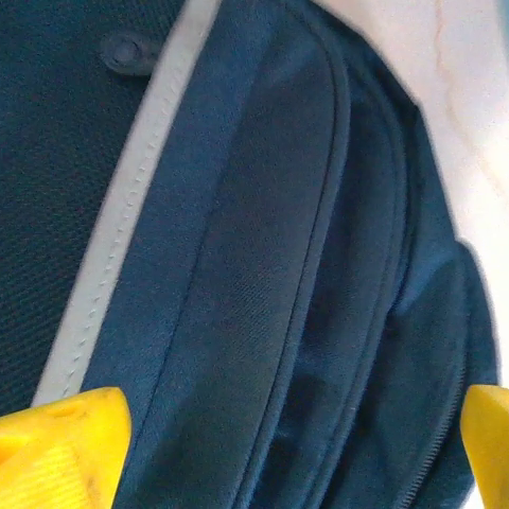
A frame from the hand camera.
fingertip offset to the dark fabric located at [266, 265] (mm; positive means right and down and forward): -9, -14, 41
